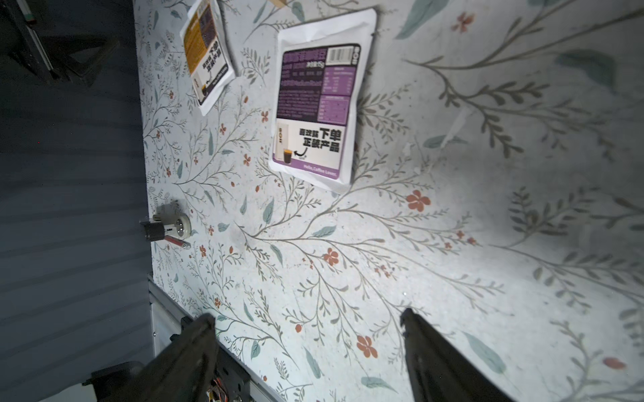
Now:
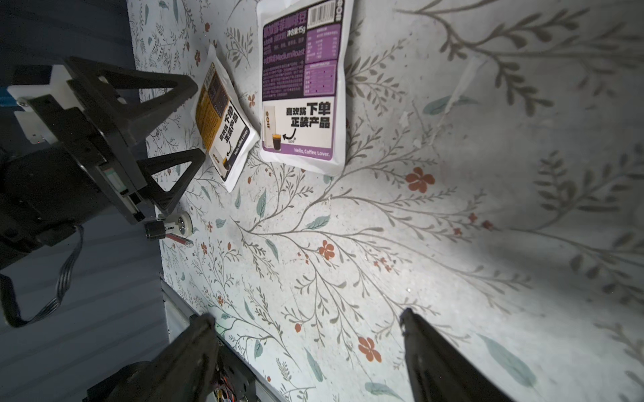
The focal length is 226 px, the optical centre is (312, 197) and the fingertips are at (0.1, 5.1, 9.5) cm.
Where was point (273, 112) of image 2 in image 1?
[286, 130]
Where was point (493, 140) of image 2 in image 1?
[478, 174]
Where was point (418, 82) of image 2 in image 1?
[420, 121]
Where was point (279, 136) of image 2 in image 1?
[290, 151]
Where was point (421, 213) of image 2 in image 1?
[417, 229]
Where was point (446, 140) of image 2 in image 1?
[441, 170]
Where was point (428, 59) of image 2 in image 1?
[428, 103]
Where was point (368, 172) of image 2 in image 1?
[373, 190]
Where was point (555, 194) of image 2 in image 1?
[524, 220]
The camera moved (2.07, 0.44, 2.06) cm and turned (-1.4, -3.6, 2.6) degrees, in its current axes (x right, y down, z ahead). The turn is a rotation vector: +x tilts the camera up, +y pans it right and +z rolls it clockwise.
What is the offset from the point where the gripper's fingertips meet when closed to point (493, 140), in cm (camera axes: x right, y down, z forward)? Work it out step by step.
Same point in image 1: (478, 174)
Lens distortion: small, but non-square pixels can throw off triangulation
Estimated depth ≈ 10.7 cm
Right of the camera ≈ 8.6 cm
Down from the camera ≈ -2.5 cm
Offset = (right, down, depth) − fingertips = (8.6, -2.5, 10.7) − (0.1, 5.1, 9.5) = (8.5, -7.6, 1.2) cm
Between the fingers? no
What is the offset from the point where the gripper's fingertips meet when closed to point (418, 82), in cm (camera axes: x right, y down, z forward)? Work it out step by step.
Same point in image 1: (420, 121)
Lens distortion: small, but non-square pixels can throw off triangulation
Estimated depth ≈ 12.6 cm
Right of the camera ≈ 6.0 cm
Down from the camera ≈ -6.0 cm
Offset = (right, down, depth) − fingertips = (6.0, -6.0, 12.6) − (0.1, 5.1, 9.5) = (5.9, -11.1, 3.1) cm
Between the fingers? no
